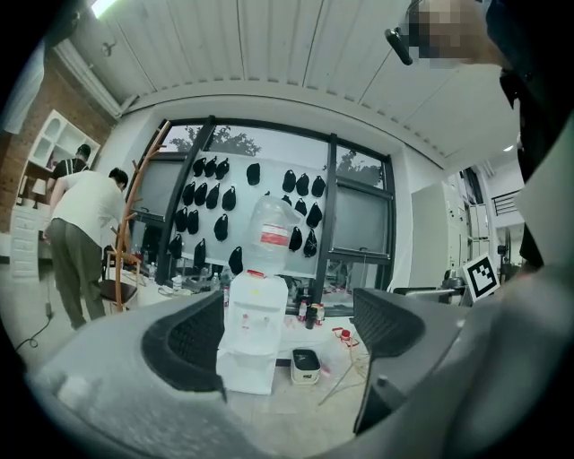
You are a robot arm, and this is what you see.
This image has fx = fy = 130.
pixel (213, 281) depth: 1.10 metres
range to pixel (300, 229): 1.39 metres
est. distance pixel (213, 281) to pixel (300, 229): 0.99 metres
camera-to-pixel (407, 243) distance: 1.21 metres
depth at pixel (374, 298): 0.06 metres
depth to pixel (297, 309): 1.24 metres
